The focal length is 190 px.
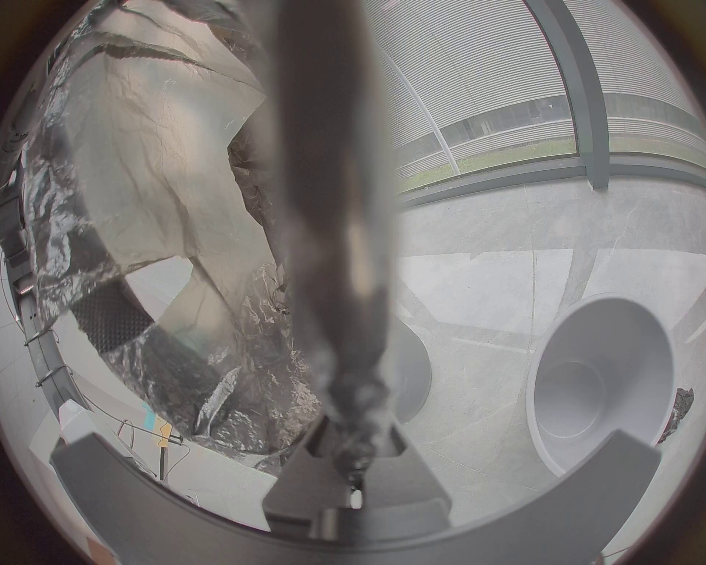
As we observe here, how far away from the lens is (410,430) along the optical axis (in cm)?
39.9

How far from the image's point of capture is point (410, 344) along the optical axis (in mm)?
520

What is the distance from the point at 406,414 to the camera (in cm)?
43.0
